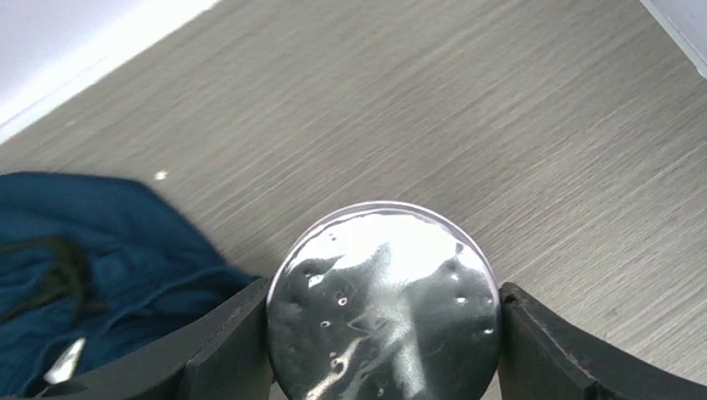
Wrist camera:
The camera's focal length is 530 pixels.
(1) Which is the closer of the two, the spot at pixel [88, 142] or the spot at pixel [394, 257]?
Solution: The spot at pixel [394, 257] is nearer.
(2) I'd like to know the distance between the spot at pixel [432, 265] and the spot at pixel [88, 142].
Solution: roughly 16.5 inches
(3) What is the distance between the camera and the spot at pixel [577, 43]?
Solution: Somewhere near 15.9 inches.
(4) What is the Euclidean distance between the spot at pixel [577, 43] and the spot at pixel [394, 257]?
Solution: About 14.0 inches.
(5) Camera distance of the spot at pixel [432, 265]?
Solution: 4.6 inches.
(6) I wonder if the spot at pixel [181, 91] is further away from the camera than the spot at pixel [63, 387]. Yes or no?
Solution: Yes
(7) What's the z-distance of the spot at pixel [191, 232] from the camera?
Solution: 16.2 inches from the camera.
